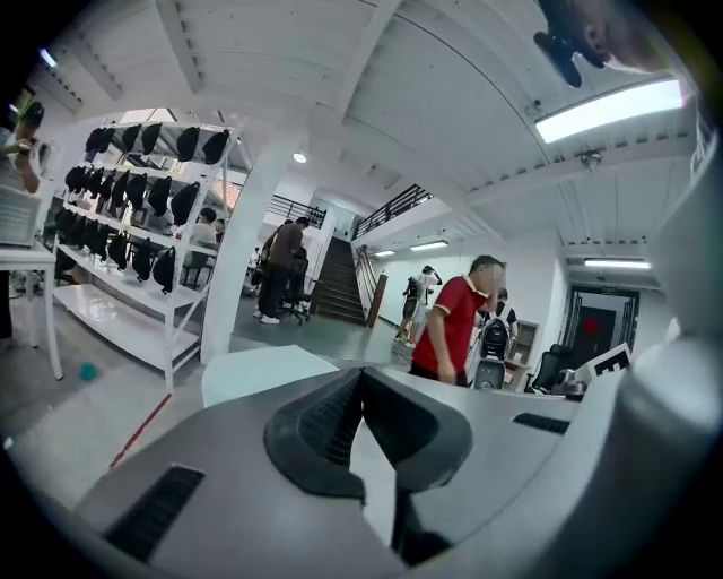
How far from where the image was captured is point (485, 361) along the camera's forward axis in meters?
1.347

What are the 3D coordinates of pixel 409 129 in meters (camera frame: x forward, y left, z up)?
(1.427, -0.522, 1.690)

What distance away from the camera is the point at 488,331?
1332 mm

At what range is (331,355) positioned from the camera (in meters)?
1.885

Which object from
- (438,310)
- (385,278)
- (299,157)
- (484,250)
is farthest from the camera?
(299,157)

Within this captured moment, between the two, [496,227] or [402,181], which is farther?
[402,181]

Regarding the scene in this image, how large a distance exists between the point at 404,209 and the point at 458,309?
12.576 ft

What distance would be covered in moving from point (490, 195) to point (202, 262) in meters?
4.103

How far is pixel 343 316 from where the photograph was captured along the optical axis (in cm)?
374.7

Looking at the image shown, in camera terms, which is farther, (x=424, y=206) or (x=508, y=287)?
(x=424, y=206)

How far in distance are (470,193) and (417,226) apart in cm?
138.3

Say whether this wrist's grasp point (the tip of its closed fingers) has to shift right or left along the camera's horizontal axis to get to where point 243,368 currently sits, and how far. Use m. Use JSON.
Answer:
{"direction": "left", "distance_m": 0.473}

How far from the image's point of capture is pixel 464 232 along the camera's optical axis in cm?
318.2

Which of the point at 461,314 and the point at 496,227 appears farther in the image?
the point at 496,227

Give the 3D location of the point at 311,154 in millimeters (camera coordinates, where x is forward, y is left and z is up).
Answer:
(5948, 2050, 5486)

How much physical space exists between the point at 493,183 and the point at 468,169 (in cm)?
40.2

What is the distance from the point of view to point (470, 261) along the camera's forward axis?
10.436 feet

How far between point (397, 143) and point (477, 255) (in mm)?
2597

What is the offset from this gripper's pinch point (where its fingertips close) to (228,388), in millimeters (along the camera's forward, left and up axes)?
(326, 443, -283)

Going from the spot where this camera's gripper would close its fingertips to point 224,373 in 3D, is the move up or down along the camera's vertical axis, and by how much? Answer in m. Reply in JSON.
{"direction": "down", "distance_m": 0.261}

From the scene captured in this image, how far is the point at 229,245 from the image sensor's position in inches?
47.36

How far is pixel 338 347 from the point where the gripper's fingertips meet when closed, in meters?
2.208

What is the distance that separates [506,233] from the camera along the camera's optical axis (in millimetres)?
2508

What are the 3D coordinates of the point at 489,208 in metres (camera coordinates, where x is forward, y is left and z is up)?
(2.150, -1.981, 1.203)

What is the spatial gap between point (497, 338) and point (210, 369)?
78.34 inches

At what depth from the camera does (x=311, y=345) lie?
6.456ft

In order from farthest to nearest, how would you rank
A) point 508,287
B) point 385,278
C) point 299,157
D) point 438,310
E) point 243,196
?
point 299,157 → point 385,278 → point 508,287 → point 243,196 → point 438,310
